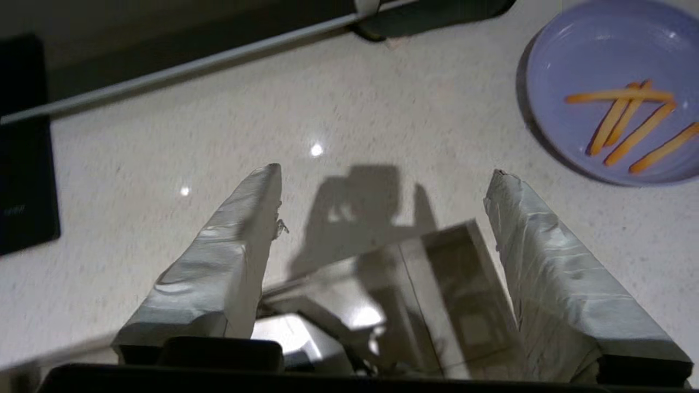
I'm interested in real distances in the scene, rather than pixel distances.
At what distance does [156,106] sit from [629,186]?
481mm

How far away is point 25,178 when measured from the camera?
0.35 metres

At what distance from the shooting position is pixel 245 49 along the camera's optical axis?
34.2cm

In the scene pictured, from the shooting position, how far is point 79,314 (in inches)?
12.78

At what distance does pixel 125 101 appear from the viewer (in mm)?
375

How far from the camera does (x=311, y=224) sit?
1.095 ft

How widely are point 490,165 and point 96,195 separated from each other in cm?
39.3

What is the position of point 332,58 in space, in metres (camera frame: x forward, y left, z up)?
(0.374, 0.020, 0.150)

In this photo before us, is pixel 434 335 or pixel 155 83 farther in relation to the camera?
pixel 155 83

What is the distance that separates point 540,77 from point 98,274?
0.47 metres

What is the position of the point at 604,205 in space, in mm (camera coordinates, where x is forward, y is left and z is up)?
(324, -235, -7)

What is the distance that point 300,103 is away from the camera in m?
0.36

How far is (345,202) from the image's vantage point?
0.34 meters

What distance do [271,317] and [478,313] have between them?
0.612 feet

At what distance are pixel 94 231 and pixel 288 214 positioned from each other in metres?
0.19

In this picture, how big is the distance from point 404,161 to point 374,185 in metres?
0.04

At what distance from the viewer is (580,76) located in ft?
1.14

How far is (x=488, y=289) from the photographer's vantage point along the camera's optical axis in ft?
1.03

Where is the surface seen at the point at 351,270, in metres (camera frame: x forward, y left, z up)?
(0.325, 0.000, -0.067)
